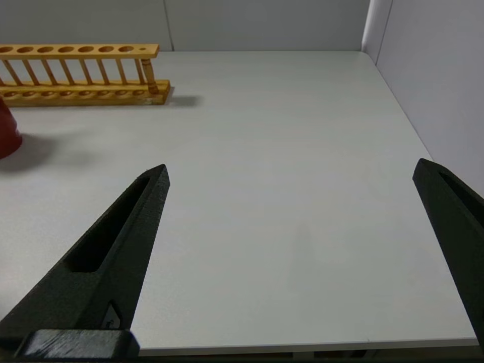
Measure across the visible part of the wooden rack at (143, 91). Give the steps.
True size ≈ 9.4 cm
Edge pixels: (75, 44), (75, 105)
Size in the image = 105 - 44 = 61 px
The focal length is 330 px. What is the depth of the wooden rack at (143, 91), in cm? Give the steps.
Depth = focal length × true size / size in the image = 330 × 9.4 / 61 = 50.9 cm
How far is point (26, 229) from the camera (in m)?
0.322
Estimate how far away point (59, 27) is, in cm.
68.6
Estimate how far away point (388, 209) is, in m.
0.391
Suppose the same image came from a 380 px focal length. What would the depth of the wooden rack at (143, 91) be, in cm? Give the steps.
Depth = focal length × true size / size in the image = 380 × 9.4 / 61 = 58.6 cm
